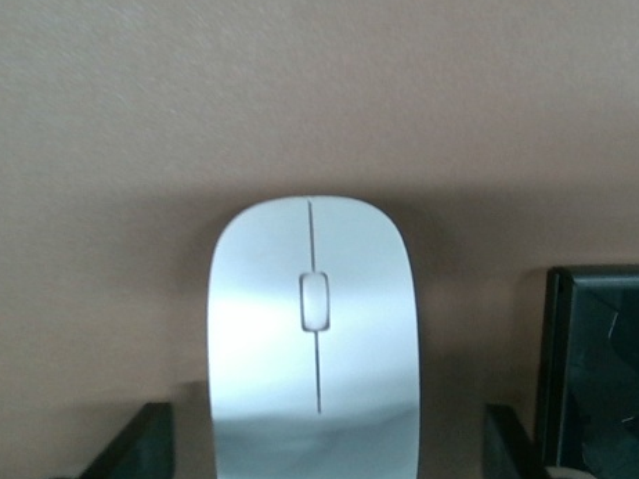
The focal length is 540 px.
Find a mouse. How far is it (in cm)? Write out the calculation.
Position in the image: (313, 334)
Opposite edges: (209, 368), (418, 368)
Size in pixels = 418 - 209 = 209 px
Physical size ~ 5.6 cm
Depth = focal length * physical size / size in pixels = 540 * 5.6 / 209 = 14.5 cm
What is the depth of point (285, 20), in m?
0.152
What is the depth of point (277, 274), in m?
0.141
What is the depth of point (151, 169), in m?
0.153
